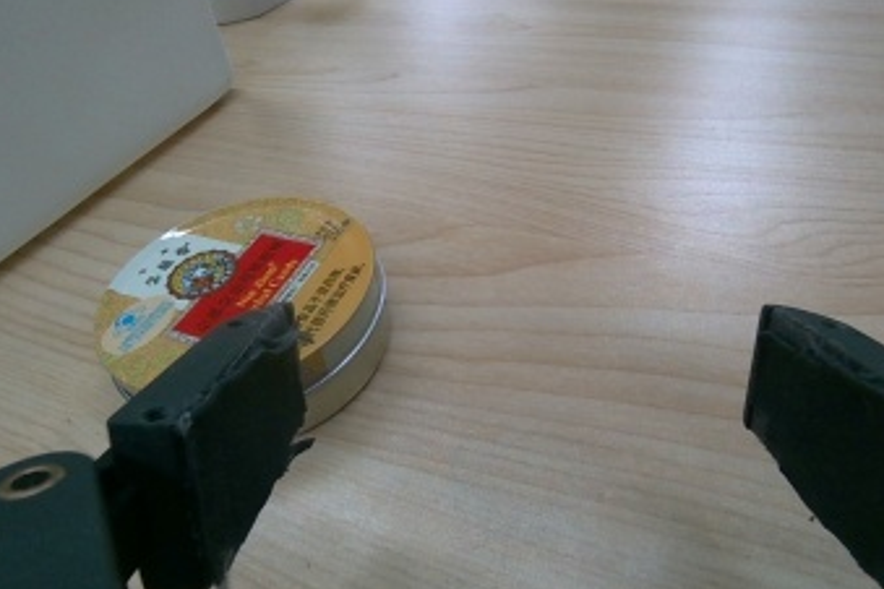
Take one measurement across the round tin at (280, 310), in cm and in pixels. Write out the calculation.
Actual size ~ 7.3 cm
Opposite edges: (116, 276), (386, 332)
Size in pixels = sqrt((386 - 116)**2 + (332 - 276)**2) = 276 px
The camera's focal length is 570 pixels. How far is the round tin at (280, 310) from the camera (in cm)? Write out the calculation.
Distance from the camera = focal length * actual size / size in pixels = 570 * 7.3 / 276 = 15.1 cm
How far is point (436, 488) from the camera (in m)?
0.12
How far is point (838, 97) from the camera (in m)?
0.22
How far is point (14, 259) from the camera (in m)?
0.19
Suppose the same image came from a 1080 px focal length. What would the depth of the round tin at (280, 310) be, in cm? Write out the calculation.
Distance from the camera = focal length * actual size / size in pixels = 1080 * 7.3 / 276 = 28.6 cm
